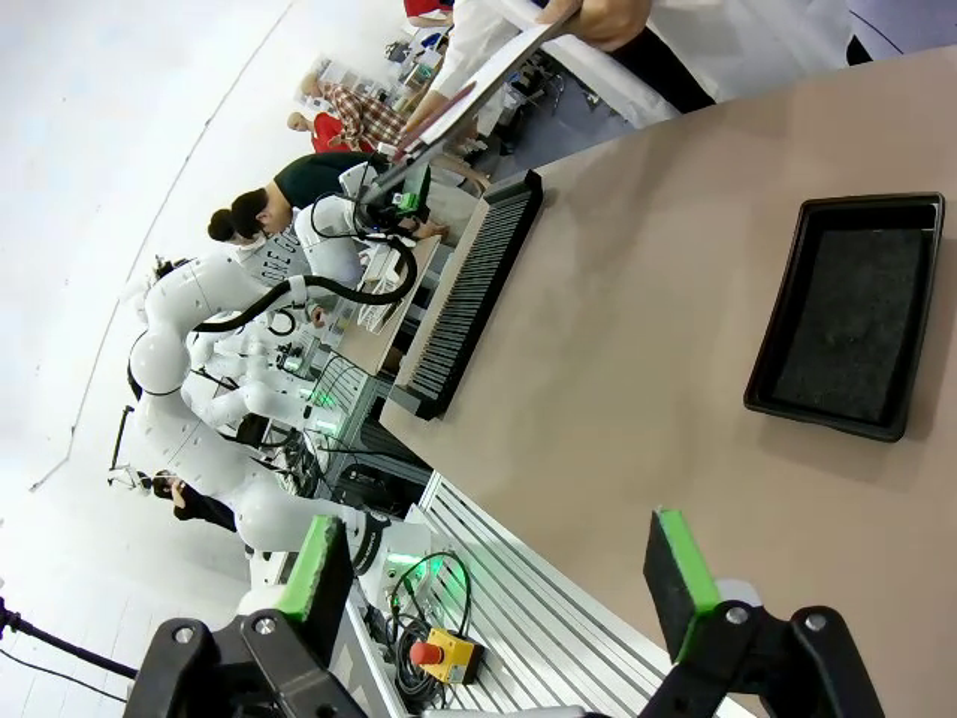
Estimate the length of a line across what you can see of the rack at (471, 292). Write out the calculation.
Physical size ≈ 47.3 cm
Edge pixels: (414, 413), (528, 172)
Size in pixels = √((528 - 414)² + (413 - 172)²) = 267 px
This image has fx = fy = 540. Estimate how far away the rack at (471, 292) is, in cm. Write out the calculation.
Distance from the camera = focal length · physical size / size in pixels = 540 · 47.3 / 267 = 95.7 cm
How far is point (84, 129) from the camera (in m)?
3.794
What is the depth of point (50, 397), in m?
4.114
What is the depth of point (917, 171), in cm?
31.6
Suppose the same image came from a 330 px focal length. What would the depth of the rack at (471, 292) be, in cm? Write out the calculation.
Distance from the camera = focal length · physical size / size in pixels = 330 · 47.3 / 267 = 58.5 cm
